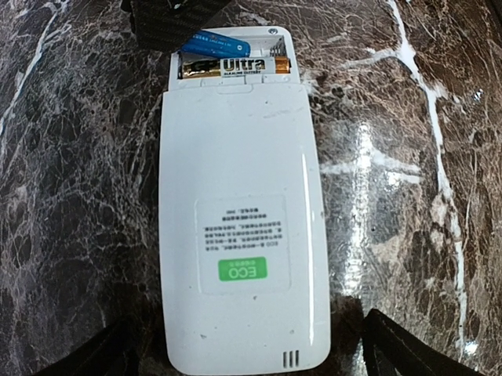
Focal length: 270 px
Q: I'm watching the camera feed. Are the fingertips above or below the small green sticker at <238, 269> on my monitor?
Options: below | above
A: below
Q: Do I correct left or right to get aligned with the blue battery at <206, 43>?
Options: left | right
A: left
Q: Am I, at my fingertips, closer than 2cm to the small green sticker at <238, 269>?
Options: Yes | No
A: No
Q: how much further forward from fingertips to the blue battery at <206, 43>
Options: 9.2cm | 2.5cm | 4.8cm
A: 4.8cm
